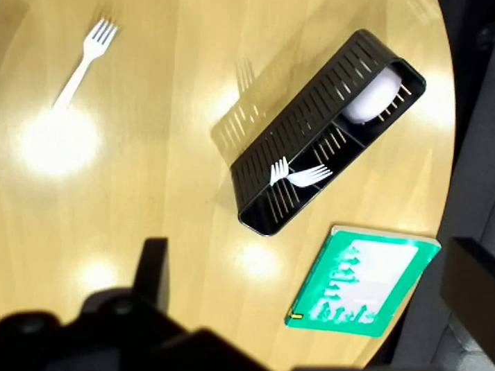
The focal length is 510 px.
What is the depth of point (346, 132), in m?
0.588
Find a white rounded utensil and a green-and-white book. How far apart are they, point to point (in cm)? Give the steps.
White rounded utensil: pixel (373, 96), depth: about 57.3 cm
Green-and-white book: pixel (363, 283), depth: about 88.4 cm
Difference in the image plane: about 27.4 cm
Depth difference = 88.4 - 57.3 = 31.1 cm
Straight-line distance = sqrt(difference in the image plane^2 + depth difference^2) = sqrt(27.4^2 + 31.1^2) = 41.4 cm
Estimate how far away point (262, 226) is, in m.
0.680
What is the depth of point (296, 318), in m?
0.919
